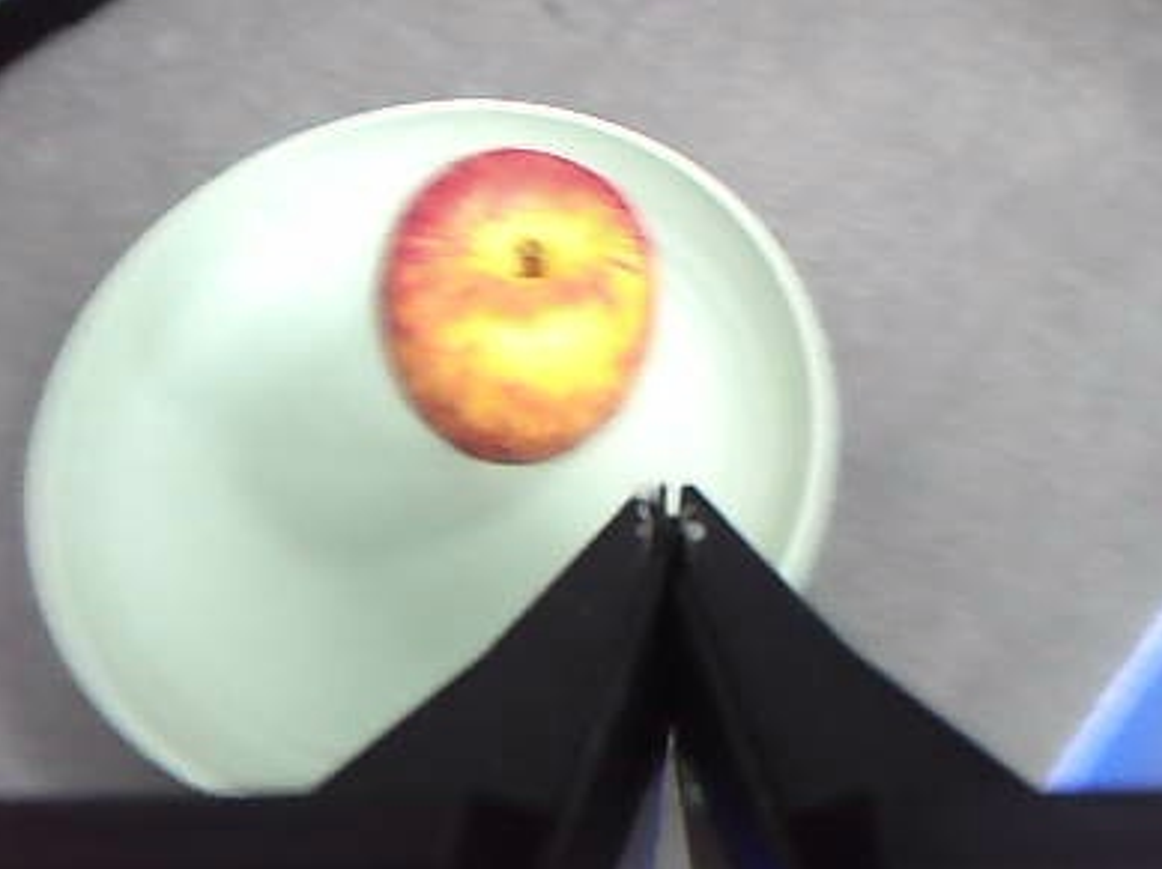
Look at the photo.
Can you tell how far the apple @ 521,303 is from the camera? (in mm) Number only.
312
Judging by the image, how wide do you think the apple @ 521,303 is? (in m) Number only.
0.067
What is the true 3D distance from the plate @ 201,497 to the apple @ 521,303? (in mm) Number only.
112
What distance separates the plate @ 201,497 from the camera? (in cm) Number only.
35.6
